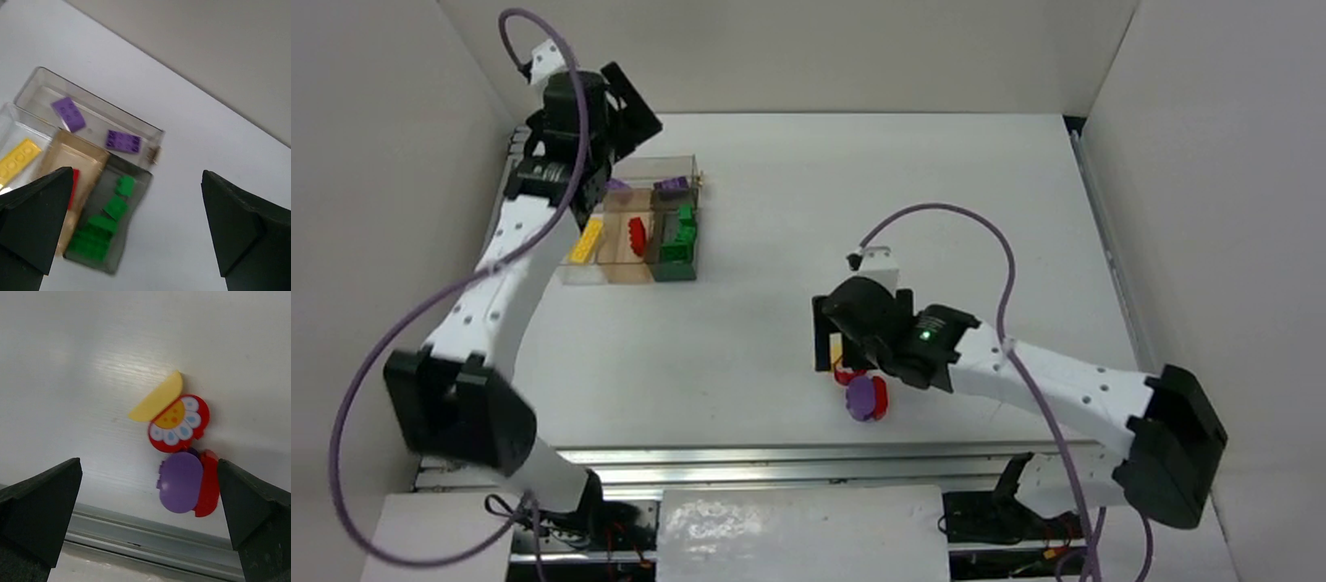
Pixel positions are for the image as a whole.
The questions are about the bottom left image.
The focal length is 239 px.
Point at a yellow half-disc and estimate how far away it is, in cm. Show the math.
Pixel: (158, 398)
Edges: (135, 421), (182, 378)
Size in the image = √((182 − 135)² + (421 − 378)²) = 64 px
True size ≈ 5.9 cm
Distance from the camera = focal length × true size ÷ size in the image = 239 × 5.9 ÷ 64 = 22.0 cm
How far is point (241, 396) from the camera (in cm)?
23.9
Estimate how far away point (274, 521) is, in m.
0.077
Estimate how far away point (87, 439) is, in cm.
27.3
